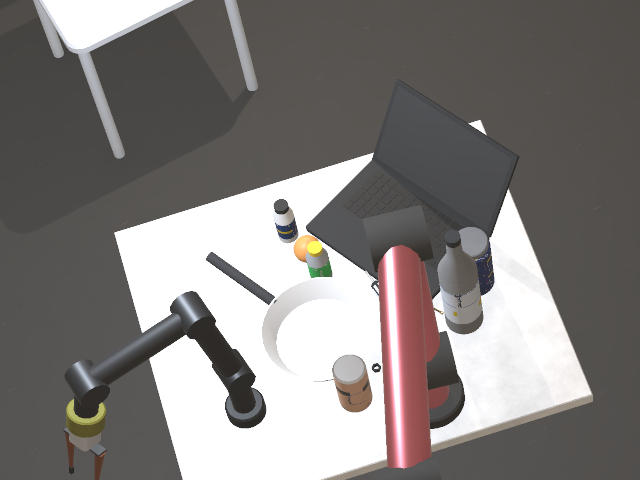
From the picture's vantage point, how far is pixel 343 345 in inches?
175.22

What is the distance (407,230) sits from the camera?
402.4 centimetres

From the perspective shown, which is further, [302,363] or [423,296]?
[302,363]

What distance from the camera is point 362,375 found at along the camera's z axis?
14.022 feet

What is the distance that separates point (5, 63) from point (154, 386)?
108.6 centimetres

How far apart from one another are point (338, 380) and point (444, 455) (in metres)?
0.83

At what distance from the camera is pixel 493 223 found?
14.820 ft

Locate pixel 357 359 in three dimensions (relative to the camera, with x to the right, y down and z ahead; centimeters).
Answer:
(7.2, 23.0, 429.2)

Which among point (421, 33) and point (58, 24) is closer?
point (58, 24)

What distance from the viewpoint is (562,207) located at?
5.36 meters

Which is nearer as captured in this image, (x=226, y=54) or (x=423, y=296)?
(x=423, y=296)

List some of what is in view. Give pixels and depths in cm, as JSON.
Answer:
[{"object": "pan", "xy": [312, 323], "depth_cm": 448.8}]

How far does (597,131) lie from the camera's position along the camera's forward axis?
546.1 cm

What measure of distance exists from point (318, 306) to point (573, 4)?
153.1 cm

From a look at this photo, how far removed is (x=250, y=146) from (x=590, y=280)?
936 millimetres

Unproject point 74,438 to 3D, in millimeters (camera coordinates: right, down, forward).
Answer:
(-457, 369, 4150)

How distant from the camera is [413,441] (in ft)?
12.68

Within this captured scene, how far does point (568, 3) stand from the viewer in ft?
18.66
